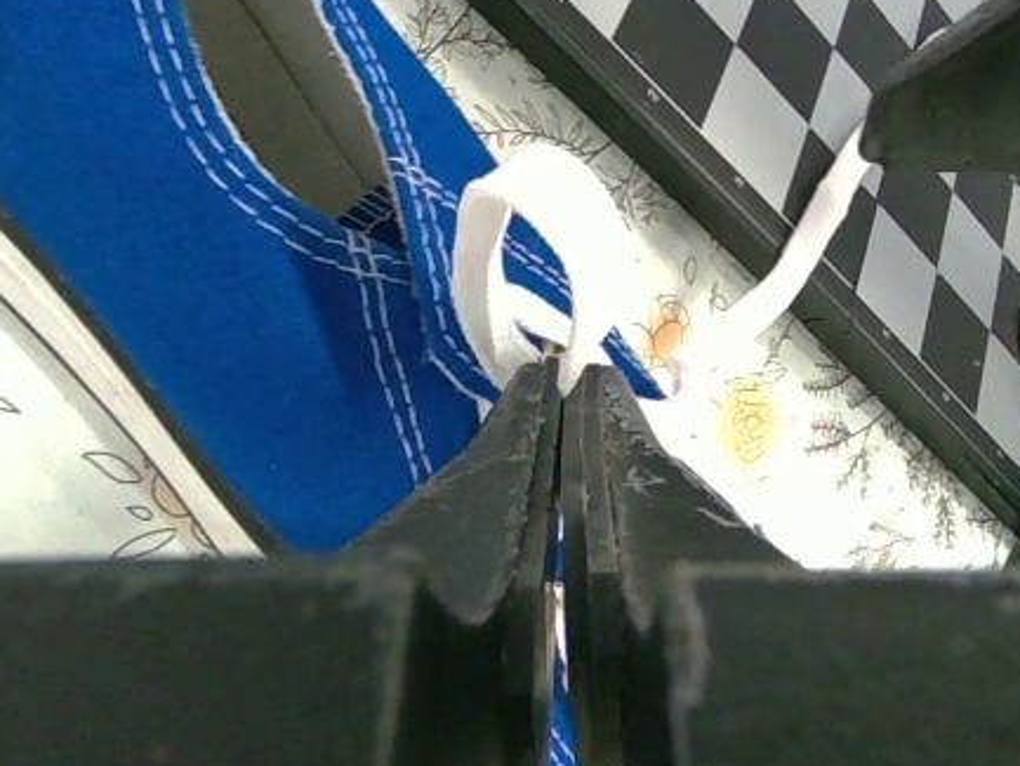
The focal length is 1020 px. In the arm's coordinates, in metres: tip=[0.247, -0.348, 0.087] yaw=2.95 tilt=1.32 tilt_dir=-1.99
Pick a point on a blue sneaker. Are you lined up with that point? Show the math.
Blue sneaker: pixel (170, 133)
Spot straight below the gripper: (575, 387)
Offset right in the picture: about -0.057 m
Offset up in the picture: about 0.030 m
Picture right, in the arm's axes = (cos(yaw), sin(yaw)) = (cos(2.95), sin(2.95)) = (-0.982, 0.190)
Picture up, in the arm's axes = (-sin(yaw), cos(yaw)) = (-0.190, -0.982)
Move = offset right * picture right + offset up * picture up = -0.057 * (-0.982, 0.190) + 0.030 * (-0.190, -0.982) = (0.050, -0.040) m
Goal = tip + move = (0.247, -0.348) + (0.050, -0.040) = (0.297, -0.388) m
Distance to move = sqrt(0.050^2 + (-0.040)^2) = 0.064 m
Lined up (within 0.02 m)? 0.064 >= 0.02, so no
